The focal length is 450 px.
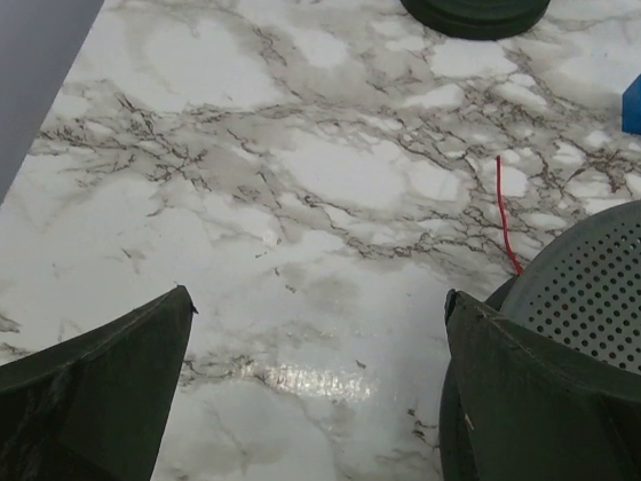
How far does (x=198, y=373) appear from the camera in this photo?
225 mm

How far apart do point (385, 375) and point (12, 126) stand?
0.283 m

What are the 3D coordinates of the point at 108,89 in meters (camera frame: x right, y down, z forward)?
(-0.139, -0.098, 0.298)

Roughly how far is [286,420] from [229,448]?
2.9cm

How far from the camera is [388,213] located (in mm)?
258

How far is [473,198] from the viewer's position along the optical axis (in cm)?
26.0

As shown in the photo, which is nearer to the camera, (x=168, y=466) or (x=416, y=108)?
(x=168, y=466)

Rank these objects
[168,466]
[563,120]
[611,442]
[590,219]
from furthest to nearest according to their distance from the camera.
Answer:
[563,120] → [168,466] → [590,219] → [611,442]

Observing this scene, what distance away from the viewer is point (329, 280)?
0.796 feet

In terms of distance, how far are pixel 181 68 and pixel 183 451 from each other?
9.30 inches

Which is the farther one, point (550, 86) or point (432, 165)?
point (550, 86)

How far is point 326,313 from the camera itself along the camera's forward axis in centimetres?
23.5

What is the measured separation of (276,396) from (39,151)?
0.209 metres

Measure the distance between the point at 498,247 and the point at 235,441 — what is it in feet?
0.562

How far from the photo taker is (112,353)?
10.0cm

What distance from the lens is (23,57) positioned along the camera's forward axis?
1.013ft

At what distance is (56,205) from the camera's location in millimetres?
265

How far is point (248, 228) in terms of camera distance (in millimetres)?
256

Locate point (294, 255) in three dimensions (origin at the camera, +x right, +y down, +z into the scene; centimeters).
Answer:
(-1.4, 0.9, 24.9)

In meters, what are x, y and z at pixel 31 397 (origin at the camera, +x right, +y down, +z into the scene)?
(-0.047, 0.026, 0.074)

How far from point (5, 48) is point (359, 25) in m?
0.235

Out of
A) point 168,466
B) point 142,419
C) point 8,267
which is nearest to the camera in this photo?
point 142,419

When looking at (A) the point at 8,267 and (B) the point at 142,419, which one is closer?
(B) the point at 142,419
